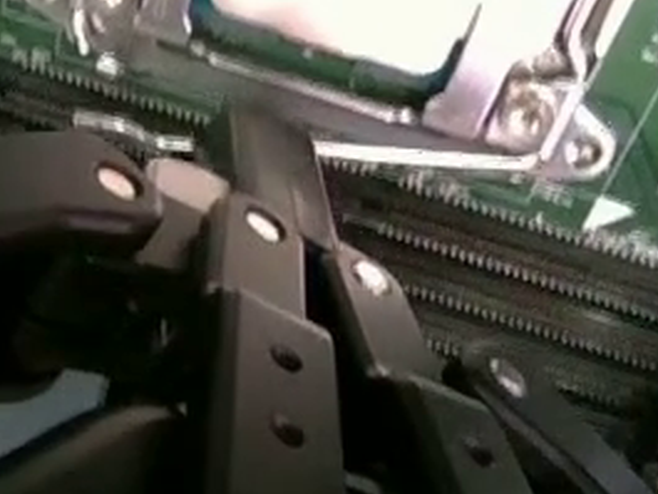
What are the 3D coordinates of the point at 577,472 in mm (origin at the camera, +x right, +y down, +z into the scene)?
(26, 24, 111)

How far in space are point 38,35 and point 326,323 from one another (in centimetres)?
8.3

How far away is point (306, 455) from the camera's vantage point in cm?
8.2

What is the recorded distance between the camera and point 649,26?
0.159 metres

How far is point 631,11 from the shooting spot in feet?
0.517

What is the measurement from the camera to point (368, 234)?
0.589ft

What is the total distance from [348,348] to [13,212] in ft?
0.131

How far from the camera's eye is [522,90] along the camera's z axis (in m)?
0.160

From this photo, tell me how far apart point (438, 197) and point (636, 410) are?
0.056m

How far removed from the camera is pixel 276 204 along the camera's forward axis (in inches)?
5.07

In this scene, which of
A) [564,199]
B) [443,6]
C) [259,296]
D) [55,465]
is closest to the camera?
[55,465]

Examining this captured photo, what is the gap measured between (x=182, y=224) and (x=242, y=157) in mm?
20

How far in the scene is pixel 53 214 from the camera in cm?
9.8

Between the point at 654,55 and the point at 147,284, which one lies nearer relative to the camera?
the point at 147,284

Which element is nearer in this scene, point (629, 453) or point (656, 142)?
point (656, 142)

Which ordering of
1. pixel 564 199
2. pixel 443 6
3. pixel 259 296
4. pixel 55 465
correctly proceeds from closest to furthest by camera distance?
pixel 55 465
pixel 259 296
pixel 443 6
pixel 564 199

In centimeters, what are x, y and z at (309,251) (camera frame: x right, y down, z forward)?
(-0.3, 0.1, 12.6)

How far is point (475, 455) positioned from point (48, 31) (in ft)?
0.354

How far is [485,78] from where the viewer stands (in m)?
0.159

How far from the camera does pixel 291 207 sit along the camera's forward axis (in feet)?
0.430

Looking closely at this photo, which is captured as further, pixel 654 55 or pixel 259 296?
pixel 654 55

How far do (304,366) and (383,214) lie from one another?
86 mm

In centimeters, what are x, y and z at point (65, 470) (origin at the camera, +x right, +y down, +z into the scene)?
(-2.1, 1.8, 7.6)
